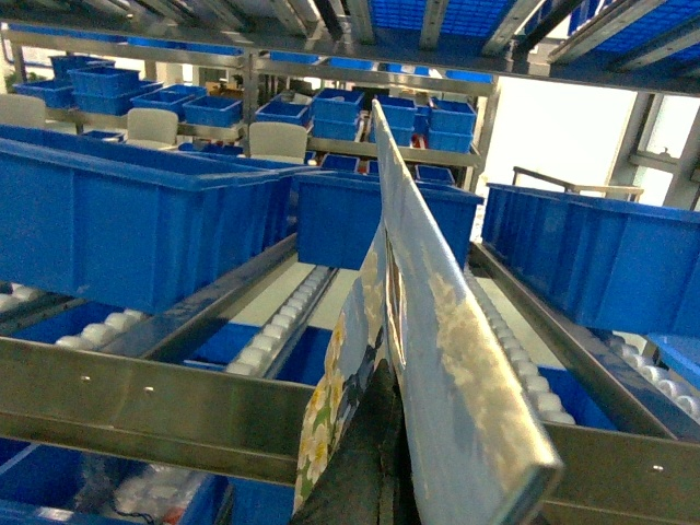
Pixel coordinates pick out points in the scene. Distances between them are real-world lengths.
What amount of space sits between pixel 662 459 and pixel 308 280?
562 millimetres

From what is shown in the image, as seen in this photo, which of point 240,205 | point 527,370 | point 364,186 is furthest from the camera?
point 364,186

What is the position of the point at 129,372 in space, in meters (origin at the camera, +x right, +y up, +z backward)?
(-0.197, -0.085, -0.377)

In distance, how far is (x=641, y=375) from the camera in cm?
48.1

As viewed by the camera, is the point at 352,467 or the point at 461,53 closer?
the point at 352,467

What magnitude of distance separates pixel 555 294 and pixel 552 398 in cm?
28.5

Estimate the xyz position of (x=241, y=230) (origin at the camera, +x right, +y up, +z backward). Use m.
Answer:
(-0.175, 0.064, -0.657)

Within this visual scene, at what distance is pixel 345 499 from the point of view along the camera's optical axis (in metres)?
0.062

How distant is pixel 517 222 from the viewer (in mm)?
942

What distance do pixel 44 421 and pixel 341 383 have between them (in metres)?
0.385

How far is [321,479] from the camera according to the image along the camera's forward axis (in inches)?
2.54

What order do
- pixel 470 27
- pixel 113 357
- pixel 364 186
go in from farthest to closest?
1. pixel 470 27
2. pixel 364 186
3. pixel 113 357

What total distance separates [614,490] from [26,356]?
1.660 feet

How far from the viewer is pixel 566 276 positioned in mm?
673

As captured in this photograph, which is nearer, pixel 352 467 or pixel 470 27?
pixel 352 467

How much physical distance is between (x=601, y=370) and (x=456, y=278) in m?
0.509

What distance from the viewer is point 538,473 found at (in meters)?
0.049

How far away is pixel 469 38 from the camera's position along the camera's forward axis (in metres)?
1.021

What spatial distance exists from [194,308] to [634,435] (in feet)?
1.500

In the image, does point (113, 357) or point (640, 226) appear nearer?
point (113, 357)

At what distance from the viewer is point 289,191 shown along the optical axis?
0.843 meters

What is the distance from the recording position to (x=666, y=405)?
412 millimetres

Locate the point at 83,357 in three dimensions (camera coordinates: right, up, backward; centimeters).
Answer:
(-23.5, -7.2, -37.5)
